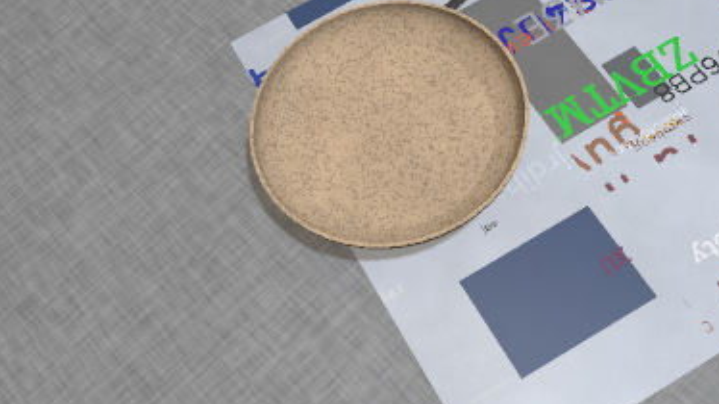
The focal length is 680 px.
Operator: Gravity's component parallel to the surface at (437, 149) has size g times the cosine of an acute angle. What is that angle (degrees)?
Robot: 90
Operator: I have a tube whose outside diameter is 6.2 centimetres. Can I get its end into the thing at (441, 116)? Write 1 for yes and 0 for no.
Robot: 1
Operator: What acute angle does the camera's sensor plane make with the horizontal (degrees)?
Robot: 27
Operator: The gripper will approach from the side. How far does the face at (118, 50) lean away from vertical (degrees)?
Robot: 90
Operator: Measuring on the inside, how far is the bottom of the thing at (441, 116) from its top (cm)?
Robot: 1.4
